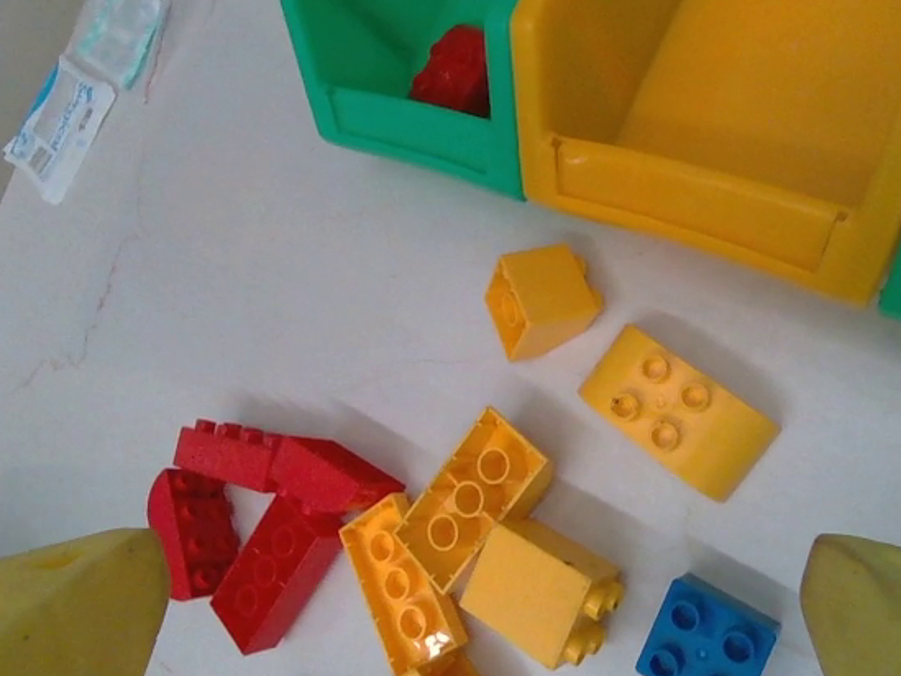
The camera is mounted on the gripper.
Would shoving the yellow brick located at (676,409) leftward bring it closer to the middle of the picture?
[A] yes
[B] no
A

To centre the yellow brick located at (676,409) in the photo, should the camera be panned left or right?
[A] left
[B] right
B

